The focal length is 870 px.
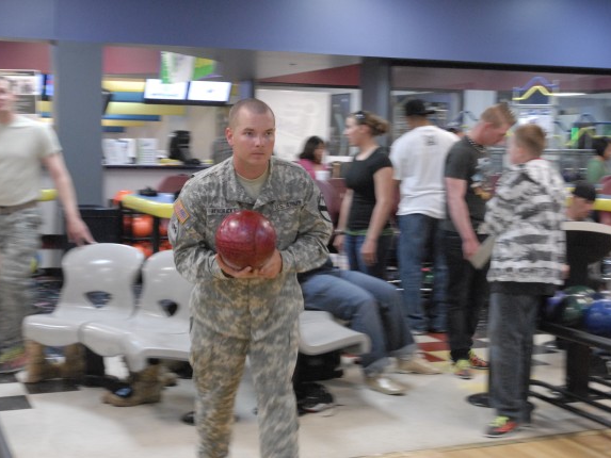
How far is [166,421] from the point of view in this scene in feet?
13.5

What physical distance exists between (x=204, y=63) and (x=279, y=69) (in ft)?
4.77

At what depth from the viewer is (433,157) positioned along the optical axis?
5.91 metres

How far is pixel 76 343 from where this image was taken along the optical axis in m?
4.56

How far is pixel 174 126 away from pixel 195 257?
11.8 metres

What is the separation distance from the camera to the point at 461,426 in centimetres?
416

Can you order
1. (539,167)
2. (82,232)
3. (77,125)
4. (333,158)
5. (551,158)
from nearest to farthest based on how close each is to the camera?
(539,167), (82,232), (77,125), (551,158), (333,158)

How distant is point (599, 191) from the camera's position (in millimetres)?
8425

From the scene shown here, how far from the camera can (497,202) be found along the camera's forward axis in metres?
3.95

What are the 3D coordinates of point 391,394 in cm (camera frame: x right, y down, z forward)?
(46, 88, 463)

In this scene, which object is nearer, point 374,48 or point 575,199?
point 575,199

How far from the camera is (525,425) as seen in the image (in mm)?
4174

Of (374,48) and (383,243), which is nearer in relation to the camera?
(383,243)

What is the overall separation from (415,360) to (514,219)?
62.5 inches

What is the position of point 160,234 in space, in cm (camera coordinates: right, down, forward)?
(-138, 6, 825)

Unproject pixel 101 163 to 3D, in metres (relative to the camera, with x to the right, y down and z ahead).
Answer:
(-1.89, -0.61, 8.03)

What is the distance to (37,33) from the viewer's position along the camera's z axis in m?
7.68

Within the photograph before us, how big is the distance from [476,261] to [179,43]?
15.2 ft

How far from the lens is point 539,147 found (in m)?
3.92

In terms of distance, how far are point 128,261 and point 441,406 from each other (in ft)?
6.14

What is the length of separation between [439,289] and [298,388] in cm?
206

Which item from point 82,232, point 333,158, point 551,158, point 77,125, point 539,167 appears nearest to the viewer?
point 539,167
